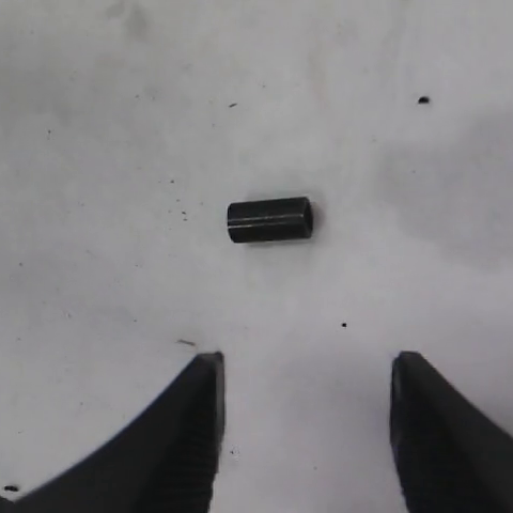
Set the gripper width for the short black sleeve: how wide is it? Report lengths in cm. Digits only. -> 2
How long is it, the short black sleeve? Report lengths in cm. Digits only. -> 4
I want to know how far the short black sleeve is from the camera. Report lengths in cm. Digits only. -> 22
